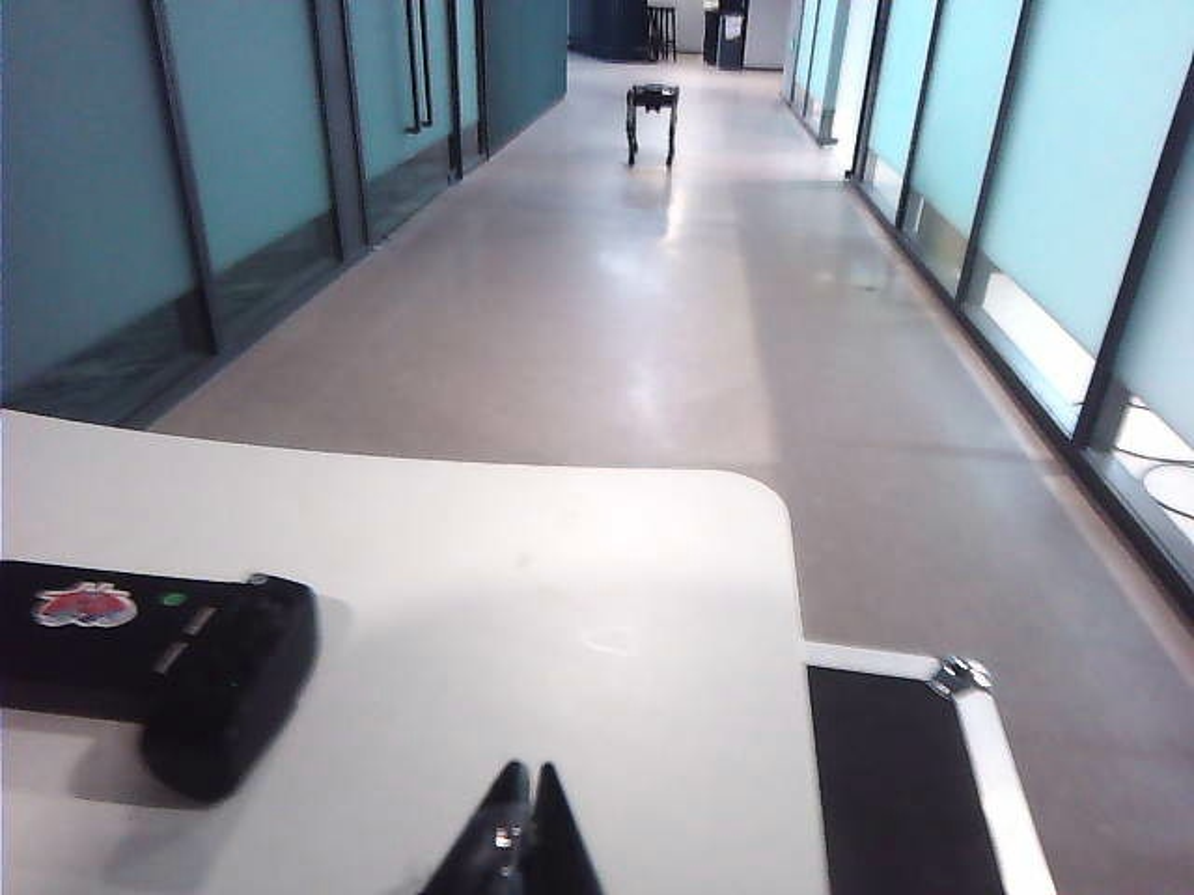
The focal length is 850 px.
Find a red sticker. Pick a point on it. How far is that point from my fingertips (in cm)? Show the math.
Where the fingertips would meet: at (528, 775), depth ≈ 9.6 cm
Red sticker: at (94, 605), depth ≈ 41.0 cm
Ahead = object depth − fingertip depth = 41.0 − 9.6 = 31.4 cm
Right of the fingertips ≈ -23.8 cm
Down from the fingertips ≈ 4.0 cm
Distance = √(ahead² + right² + down²) = √(31.4² + (-23.8)² + 4.0²) = 39.6 cm
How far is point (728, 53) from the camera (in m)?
7.613
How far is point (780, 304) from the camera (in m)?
3.134
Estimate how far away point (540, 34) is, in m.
6.214
